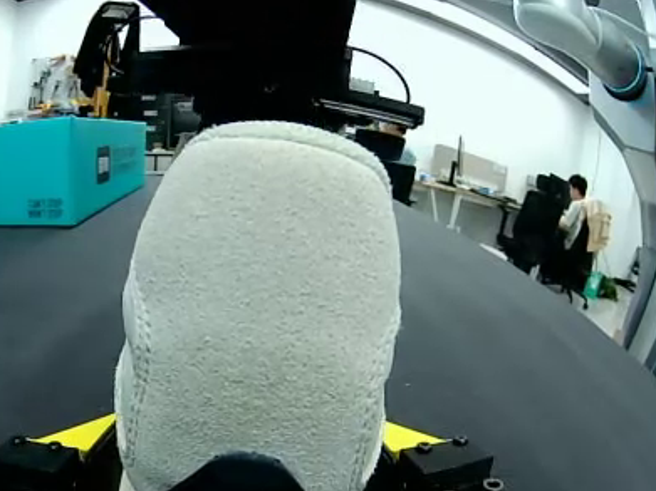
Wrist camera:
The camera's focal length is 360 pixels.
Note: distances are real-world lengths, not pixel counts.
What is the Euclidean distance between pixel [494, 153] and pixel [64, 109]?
around 4.34 m
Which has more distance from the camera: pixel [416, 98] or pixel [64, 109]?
pixel [416, 98]
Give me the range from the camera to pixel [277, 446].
around 0.06 m
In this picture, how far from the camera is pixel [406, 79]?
around 3.13 m
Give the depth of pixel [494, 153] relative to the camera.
around 3.56 m
